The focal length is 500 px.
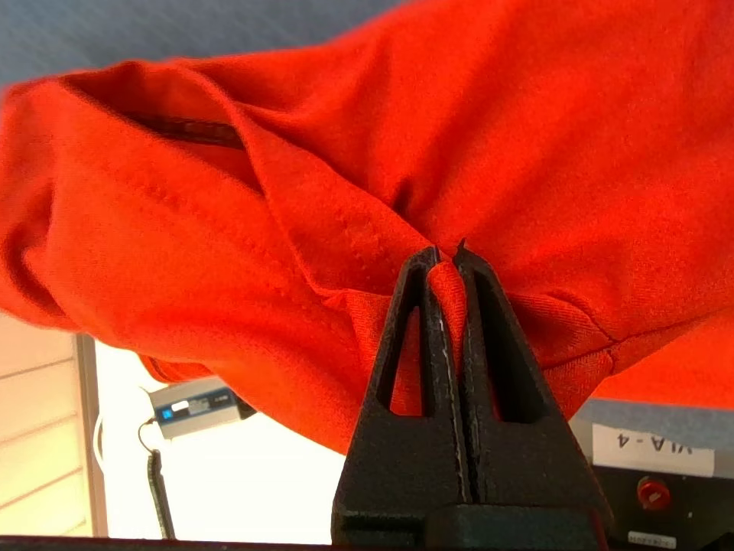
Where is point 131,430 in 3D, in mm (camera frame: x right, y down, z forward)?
(-510, 338, 1116)

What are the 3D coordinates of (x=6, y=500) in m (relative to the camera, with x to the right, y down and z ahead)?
(-0.693, 0.436, 1.002)

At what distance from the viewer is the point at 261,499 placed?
98.3 centimetres

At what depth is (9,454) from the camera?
1.00m

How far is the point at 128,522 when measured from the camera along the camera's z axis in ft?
3.81

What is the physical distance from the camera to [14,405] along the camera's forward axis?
3.297ft

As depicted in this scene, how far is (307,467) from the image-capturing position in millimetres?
926

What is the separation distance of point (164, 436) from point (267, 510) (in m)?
0.26

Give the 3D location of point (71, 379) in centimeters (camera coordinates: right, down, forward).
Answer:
(-63.6, 22.7, 111.7)

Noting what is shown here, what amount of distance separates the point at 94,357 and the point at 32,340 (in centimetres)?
14.5

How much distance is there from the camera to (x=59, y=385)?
1092 mm

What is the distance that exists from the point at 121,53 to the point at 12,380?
101.9cm

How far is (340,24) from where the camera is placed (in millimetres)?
168

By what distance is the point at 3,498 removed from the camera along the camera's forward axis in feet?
3.27

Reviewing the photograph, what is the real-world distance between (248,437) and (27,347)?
47.7cm

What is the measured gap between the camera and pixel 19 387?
1.01m
